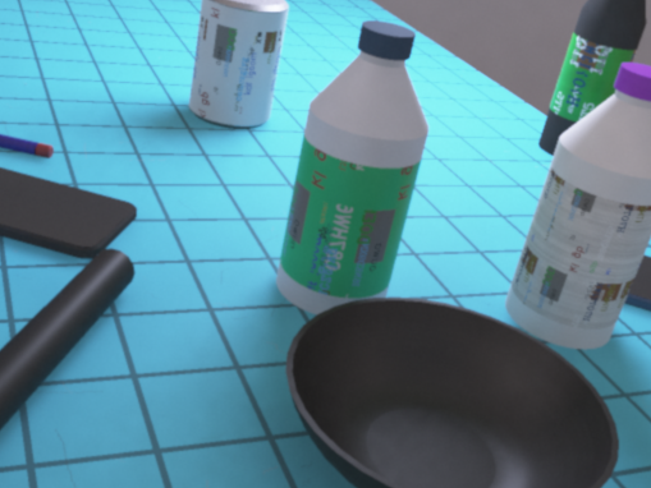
[INFO] the can near [237, 55] camera range: 718 millimetres
[INFO] estimated depth of the bottle near [604, 33]: 786 millimetres
[INFO] the point at [496, 482] distance to camera: 410 millimetres
[INFO] camera depth of the point at [586, 129]: 500 millimetres
